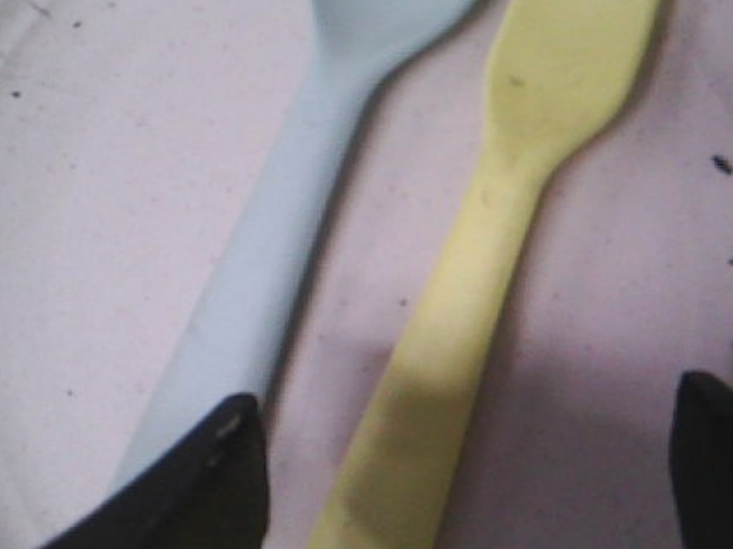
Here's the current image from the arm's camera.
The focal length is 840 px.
Does the claw lie to the left of the yellow fork seen at <573, 36> here? Answer: yes
After the gripper moves 10cm in its pointing direction, are the fingertips short of the point level with the yellow fork seen at <573, 36>? Answer: no
